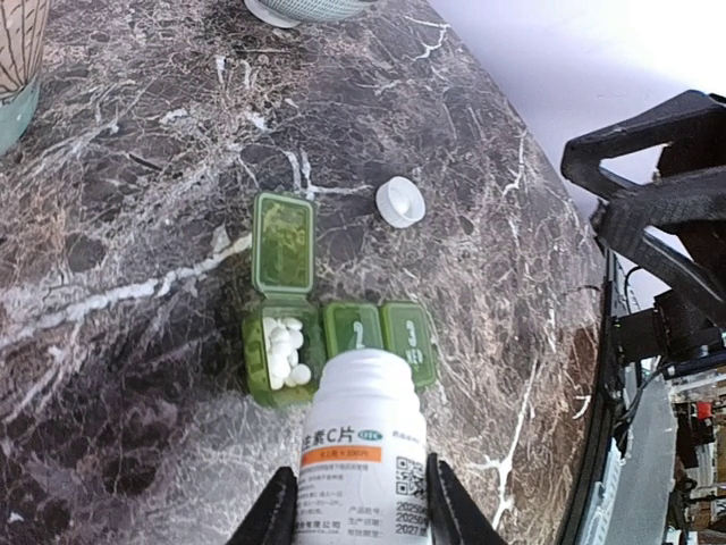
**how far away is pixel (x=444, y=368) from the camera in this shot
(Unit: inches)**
8.7 inches

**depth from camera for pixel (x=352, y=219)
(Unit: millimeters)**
214 millimeters

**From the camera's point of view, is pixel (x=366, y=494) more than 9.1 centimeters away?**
no

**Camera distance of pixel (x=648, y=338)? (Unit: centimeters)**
37.3 centimeters

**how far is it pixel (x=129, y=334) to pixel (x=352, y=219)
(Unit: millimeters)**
130 millimeters

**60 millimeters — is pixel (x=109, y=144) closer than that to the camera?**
no

